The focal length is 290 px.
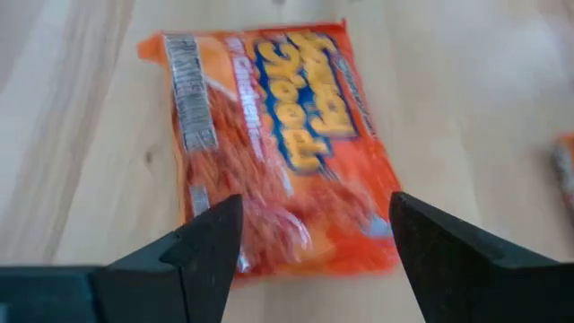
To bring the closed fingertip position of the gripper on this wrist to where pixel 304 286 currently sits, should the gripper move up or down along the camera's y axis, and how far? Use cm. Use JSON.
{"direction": "down", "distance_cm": 4.1}

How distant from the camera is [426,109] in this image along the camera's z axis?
20.6 centimetres

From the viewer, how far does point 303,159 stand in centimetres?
13.3

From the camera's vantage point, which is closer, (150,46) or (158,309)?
(158,309)

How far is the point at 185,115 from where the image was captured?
0.128m

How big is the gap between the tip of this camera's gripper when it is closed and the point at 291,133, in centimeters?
4.2

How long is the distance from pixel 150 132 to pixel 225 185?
0.061m

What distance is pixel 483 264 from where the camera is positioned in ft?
0.202

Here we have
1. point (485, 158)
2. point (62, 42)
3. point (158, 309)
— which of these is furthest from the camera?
point (485, 158)

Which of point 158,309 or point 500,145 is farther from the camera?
point 500,145

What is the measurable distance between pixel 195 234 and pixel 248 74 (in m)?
0.091

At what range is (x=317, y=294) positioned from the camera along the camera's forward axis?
139 millimetres

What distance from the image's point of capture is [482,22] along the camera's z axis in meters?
0.264

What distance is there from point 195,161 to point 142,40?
0.330 ft

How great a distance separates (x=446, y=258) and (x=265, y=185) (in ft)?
0.239

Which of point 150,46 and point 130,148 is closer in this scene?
point 130,148

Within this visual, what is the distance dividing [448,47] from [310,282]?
220 millimetres

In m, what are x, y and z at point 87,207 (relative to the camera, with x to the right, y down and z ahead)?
(-0.089, 0.021, 0.130)

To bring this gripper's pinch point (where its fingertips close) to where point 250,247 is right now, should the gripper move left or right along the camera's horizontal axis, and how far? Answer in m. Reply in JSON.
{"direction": "left", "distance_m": 0.024}

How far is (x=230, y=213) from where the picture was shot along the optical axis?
0.088m

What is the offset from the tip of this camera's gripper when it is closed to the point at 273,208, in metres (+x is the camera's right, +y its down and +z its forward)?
(-0.015, 0.001, 0.014)

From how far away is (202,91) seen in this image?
0.133 meters

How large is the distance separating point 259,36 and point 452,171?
0.481 feet

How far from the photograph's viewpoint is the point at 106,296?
38 millimetres

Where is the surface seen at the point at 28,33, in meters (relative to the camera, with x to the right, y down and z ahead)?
(-0.141, -0.070, 0.159)

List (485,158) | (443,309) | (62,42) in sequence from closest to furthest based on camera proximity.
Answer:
(443,309) < (62,42) < (485,158)

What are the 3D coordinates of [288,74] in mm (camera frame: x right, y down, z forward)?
(2, -43, 146)
